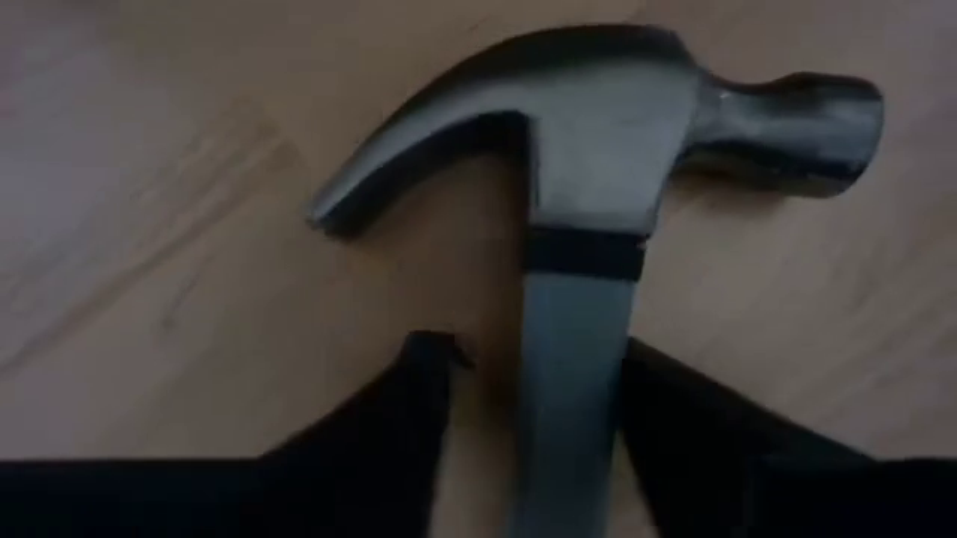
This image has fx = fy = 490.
Say how far the tool tip is from the hammer. [cm] Round it.
Answer:
6
